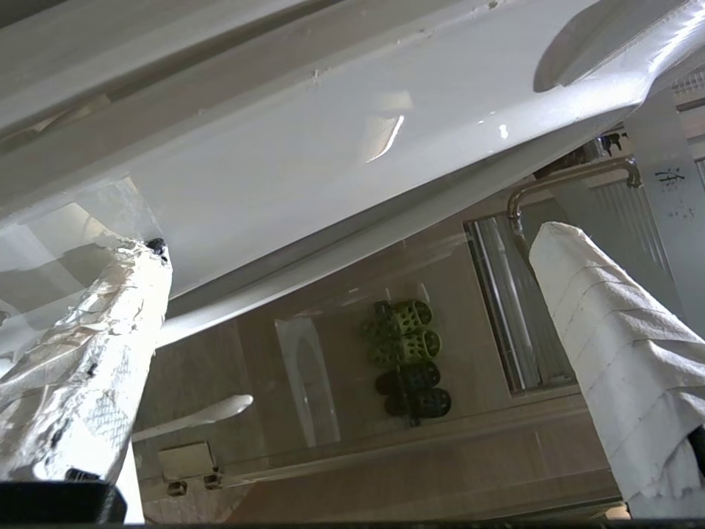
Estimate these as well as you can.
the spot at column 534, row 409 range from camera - 1680mm
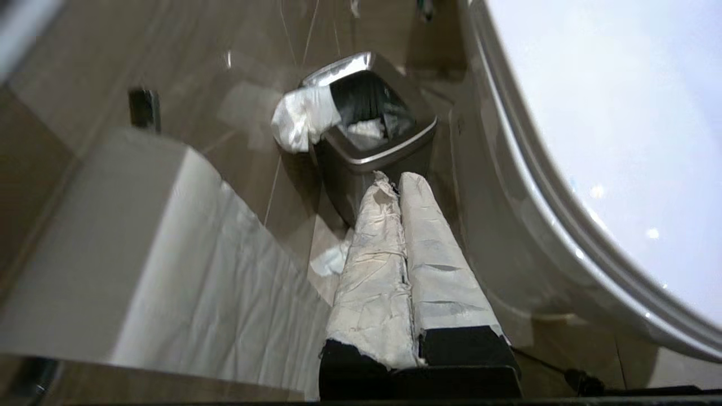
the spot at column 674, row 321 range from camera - 300mm
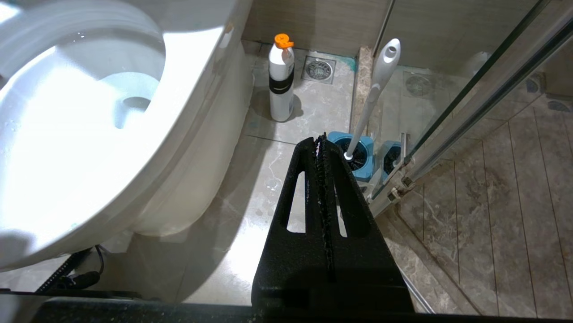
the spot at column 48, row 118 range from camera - 471mm
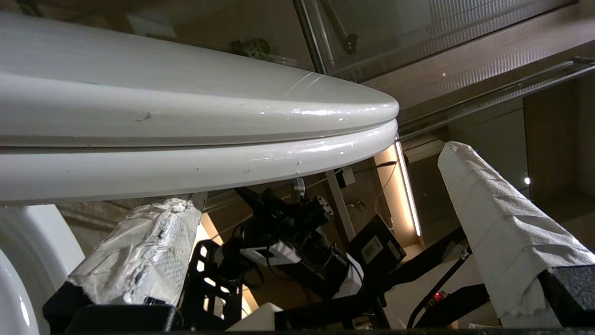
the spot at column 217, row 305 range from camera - 656mm
